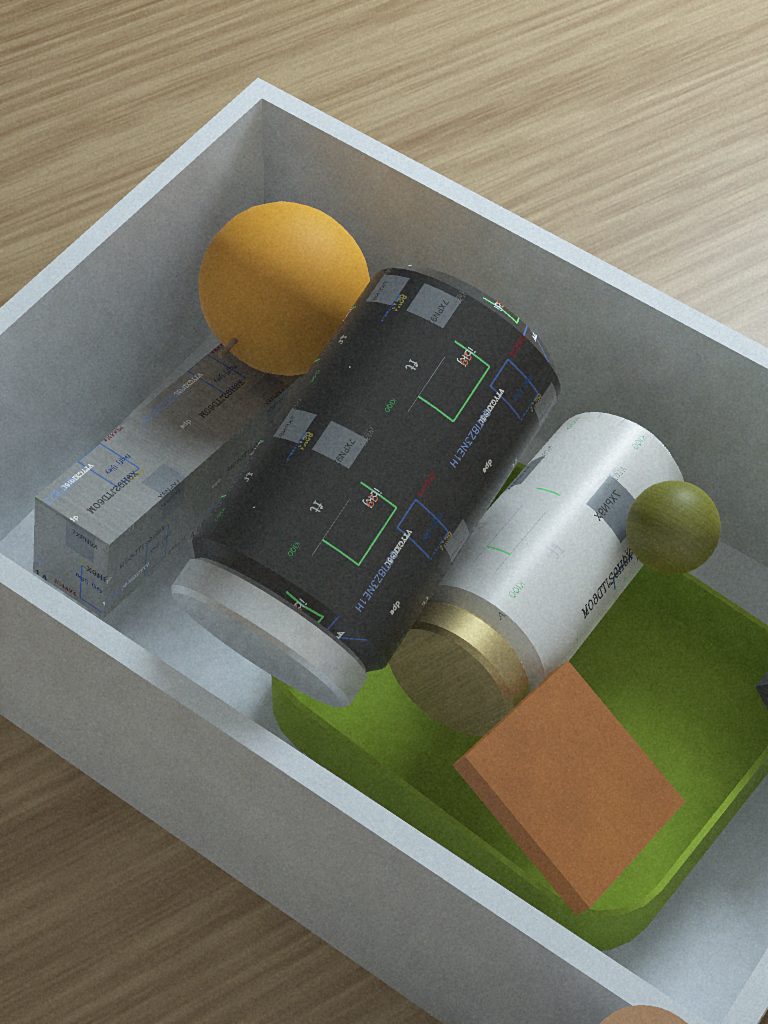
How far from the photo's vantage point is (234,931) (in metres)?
0.71

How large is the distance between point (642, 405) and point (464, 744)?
0.533ft

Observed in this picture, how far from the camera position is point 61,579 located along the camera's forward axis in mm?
732

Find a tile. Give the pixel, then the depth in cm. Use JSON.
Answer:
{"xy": [570, 787], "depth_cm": 65.3}

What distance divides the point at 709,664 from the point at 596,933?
139 mm

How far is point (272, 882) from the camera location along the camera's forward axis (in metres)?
0.70

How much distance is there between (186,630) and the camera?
2.571ft

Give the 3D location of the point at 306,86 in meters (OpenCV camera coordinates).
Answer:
(-0.041, -0.224, 0.979)

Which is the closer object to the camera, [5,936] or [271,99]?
[5,936]

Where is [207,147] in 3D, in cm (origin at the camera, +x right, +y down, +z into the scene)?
(-7.4, -15.3, 78.2)

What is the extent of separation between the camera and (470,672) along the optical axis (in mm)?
672

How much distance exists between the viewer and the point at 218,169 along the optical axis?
0.80m

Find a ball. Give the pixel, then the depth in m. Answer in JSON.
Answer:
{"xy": [673, 527], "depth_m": 0.687}

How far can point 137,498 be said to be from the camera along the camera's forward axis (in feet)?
2.35

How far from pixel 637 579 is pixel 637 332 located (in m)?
0.11

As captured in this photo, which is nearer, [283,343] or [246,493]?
[246,493]

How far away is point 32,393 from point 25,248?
166 millimetres

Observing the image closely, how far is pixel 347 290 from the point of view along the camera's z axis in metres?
0.73

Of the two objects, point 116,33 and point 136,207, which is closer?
point 136,207
